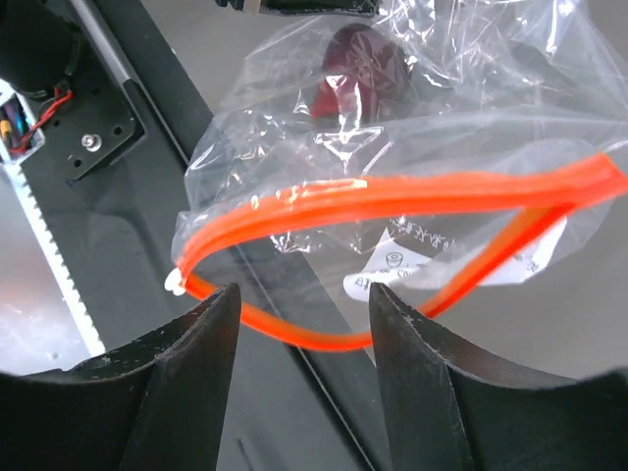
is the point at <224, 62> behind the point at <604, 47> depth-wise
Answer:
Yes.
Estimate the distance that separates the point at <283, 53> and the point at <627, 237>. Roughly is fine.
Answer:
Around 233 mm.
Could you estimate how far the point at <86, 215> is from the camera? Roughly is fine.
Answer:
I'd estimate 283 mm.
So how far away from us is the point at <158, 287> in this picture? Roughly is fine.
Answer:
Maybe 264 mm.
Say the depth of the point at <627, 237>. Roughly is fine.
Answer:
210 mm from the camera.
